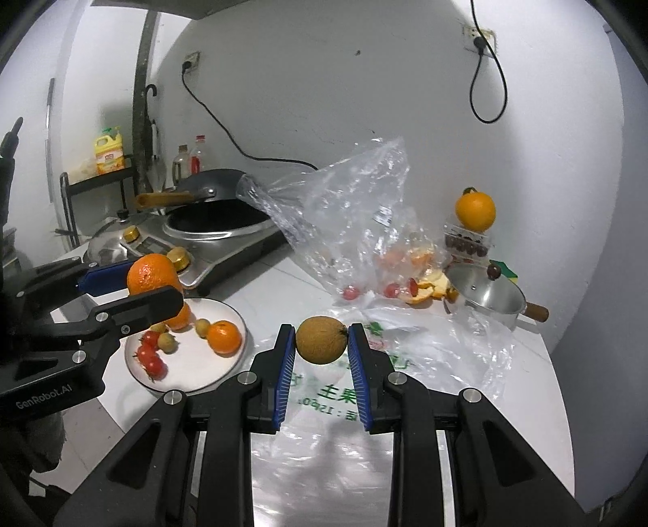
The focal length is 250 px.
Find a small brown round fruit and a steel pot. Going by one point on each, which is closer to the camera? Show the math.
Small brown round fruit: at (321, 339), depth ~ 11.3 cm
Steel pot: at (486, 298), depth ~ 36.2 cm
Compare the depths: 11.3 < 36.2
Answer: small brown round fruit
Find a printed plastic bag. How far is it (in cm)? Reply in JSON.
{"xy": [425, 349], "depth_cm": 29.5}
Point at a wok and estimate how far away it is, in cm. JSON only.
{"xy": [228, 183], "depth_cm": 55.5}
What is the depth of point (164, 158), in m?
0.887
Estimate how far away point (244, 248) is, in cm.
42.1
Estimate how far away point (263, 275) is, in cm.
49.3
